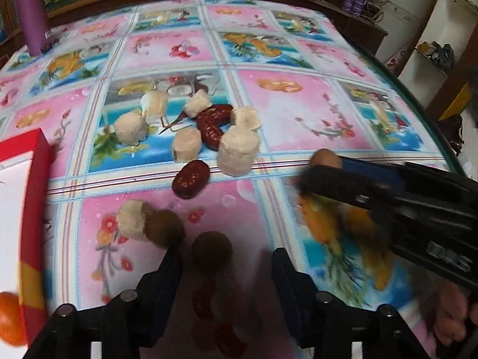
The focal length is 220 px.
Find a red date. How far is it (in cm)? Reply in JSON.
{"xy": [190, 178], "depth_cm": 13.7}
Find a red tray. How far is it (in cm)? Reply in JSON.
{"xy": [33, 184], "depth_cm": 11.0}
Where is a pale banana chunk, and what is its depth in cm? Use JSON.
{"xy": [131, 220], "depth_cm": 11.4}
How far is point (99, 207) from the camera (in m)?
0.134
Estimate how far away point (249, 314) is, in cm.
11.3
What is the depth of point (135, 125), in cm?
15.0
